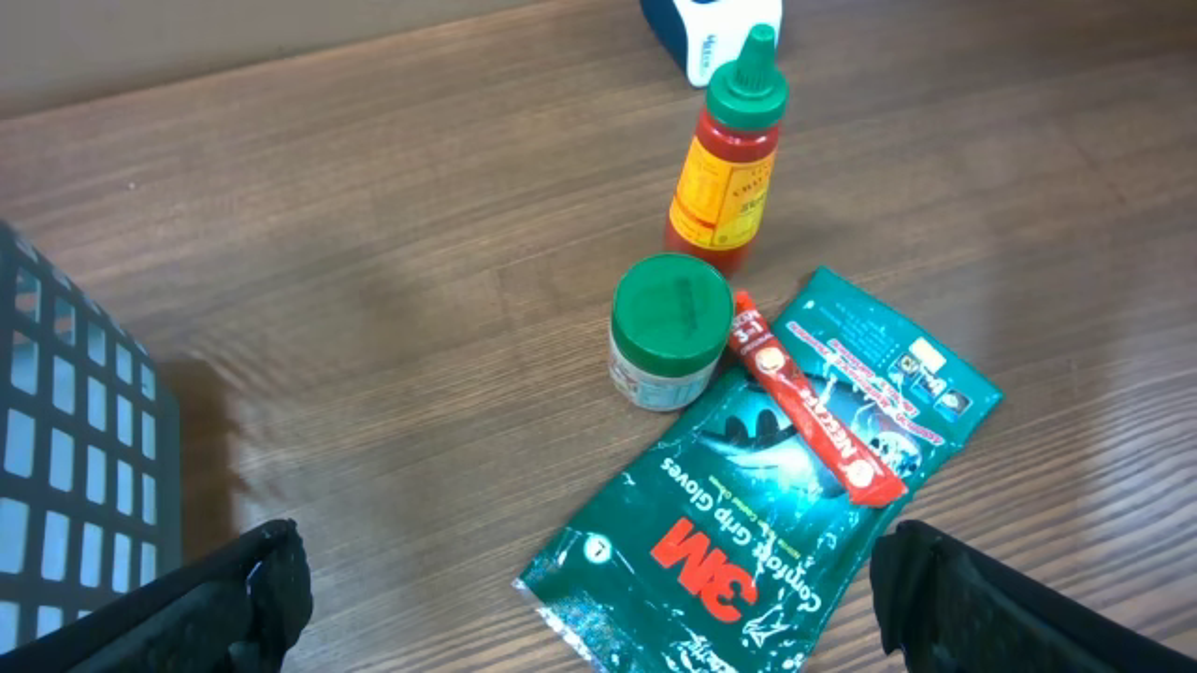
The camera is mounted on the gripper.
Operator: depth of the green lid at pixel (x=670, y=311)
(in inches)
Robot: about 12.8 inches
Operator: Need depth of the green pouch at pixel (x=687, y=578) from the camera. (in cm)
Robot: about 32.5 centimetres
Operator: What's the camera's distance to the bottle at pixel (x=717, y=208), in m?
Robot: about 0.358 metres
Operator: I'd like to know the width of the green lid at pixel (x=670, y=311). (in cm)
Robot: about 6.4 centimetres
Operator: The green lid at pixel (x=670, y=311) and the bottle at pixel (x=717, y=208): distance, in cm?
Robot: about 7.7 centimetres
